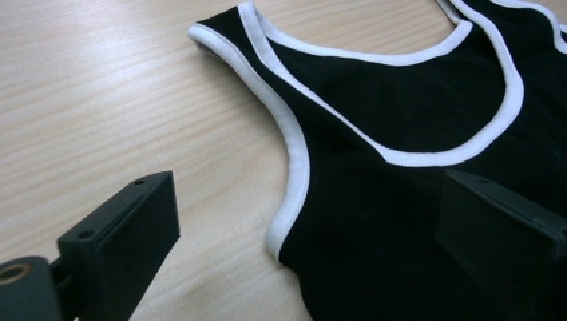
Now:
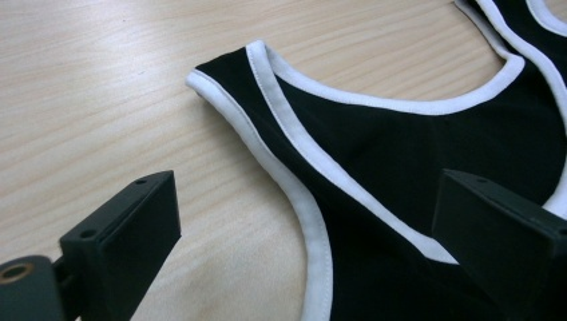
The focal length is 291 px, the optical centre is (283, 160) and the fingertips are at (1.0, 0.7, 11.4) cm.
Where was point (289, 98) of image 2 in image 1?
[275, 50]
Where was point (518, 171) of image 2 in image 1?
[465, 106]
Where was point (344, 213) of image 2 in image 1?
[322, 124]
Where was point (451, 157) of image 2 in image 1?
[409, 95]
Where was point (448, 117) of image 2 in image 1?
[408, 67]
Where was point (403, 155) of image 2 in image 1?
[370, 93]
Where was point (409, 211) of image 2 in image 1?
[376, 131]
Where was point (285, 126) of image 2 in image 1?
[272, 68]
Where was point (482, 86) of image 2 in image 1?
[437, 44]
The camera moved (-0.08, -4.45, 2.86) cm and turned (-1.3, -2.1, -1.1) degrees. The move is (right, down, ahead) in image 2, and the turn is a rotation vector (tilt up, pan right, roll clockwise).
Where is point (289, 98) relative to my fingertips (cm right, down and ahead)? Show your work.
Match in image 1: (275, 50)
Lens distortion: small
With the camera's turn undone = (275, 50) rotated by (1.3, 2.1, 1.1) degrees = (288, 42)
Parallax in y = 42 − 98 = -56 px
Pixels from centre = 42 − 160 = -118 px
Depth = (focal length × move down − pixels from centre × move ahead) ÷ parallax = (291 × (-4.45) − (-118) × 2.86) ÷ (-56) = (-1294.95 − (-337.48)) ÷ (-56) = -957.47 ÷ (-56) = 17.1 cm
Right of the camera = (x − centre x) × depth ÷ focal length = (289 − 283) × 17.1 ÷ 291 = 0.4 cm
Down from the camera = (y − centre y) × depth ÷ focal length = (98 − 160) × 17.1 ÷ 291 = -3.6 cm
From the fingertips = (right, down, depth) − fingertips = (0.4, -3.6, 17.1) − (1.0, 0.7, 11.4) = (-0.6, -4.3, 5.7) cm
Is that point where the fingertips would close? no
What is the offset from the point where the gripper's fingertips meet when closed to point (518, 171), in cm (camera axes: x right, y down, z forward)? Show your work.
Match in image 1: (465, 106)
Lens distortion: small
With the camera's turn undone = (465, 106) rotated by (1.3, 2.1, 1.1) degrees = (482, 101)
Parallax in y = 101 − 171 = -70 px
Pixels from centre = 101 − 160 = -59 px
Depth = (focal length × move down − pixels from centre × move ahead) ÷ parallax = (291 × (-4.45) − (-59) × 2.86) ÷ (-70) = (-1294.95 − (-168.74)) ÷ (-70) = -1126.21 ÷ (-70) = 16.1 cm
Right of the camera = (x − centre x) × depth ÷ focal length = (518 − 283) × 16.1 ÷ 291 = 13.0 cm
Down from the camera = (y − centre y) × depth ÷ focal length = (171 − 160) × 16.1 ÷ 291 = 0.6 cm
From the fingertips = (right, down, depth) − fingertips = (13.0, 0.6, 16.1) − (1.0, 0.7, 11.4) = (12.0, -0.1, 4.7) cm
Is that point where the fingertips would close? no
